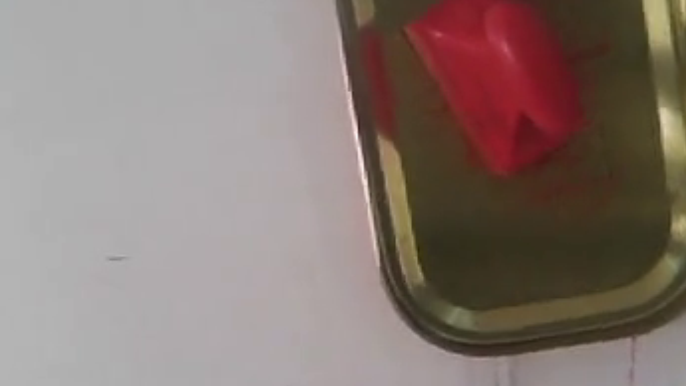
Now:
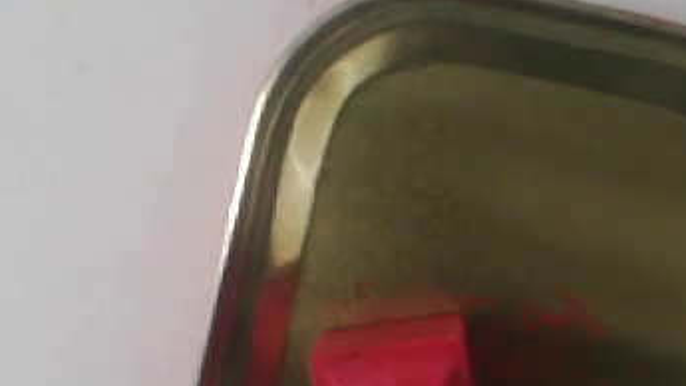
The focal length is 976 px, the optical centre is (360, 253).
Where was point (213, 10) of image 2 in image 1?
out of view
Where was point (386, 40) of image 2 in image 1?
out of view
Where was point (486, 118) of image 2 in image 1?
out of view
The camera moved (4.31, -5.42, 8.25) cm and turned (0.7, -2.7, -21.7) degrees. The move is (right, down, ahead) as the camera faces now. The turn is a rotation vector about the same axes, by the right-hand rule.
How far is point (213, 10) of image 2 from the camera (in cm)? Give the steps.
Match in image 1: out of view, so can't triangulate
Estimated depth ≈ 15.0 cm
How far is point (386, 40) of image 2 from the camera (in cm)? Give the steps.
Match in image 1: out of view, so can't triangulate
Estimated depth ≈ 14.5 cm
